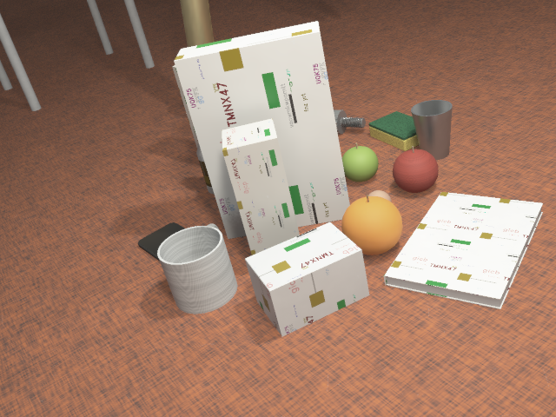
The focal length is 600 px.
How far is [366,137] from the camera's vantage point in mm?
1156

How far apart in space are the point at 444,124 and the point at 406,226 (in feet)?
0.716

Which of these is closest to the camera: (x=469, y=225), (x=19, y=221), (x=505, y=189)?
(x=469, y=225)

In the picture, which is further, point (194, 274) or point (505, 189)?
point (505, 189)

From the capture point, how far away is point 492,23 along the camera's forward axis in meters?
1.612

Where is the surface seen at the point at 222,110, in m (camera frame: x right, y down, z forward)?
(-0.077, -0.136, 0.833)

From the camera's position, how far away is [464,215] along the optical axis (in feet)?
2.735

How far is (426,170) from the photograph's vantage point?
35.54 inches

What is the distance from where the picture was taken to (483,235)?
2.576ft

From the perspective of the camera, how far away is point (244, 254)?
897mm

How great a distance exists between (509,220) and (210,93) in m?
0.442

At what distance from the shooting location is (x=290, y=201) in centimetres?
79.5

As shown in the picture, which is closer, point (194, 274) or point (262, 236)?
point (194, 274)

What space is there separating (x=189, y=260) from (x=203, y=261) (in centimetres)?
9.5

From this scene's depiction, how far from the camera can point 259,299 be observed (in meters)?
0.770

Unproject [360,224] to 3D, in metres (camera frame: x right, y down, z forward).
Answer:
(0.109, 0.021, 0.784)

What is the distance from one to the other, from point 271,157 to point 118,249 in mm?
364
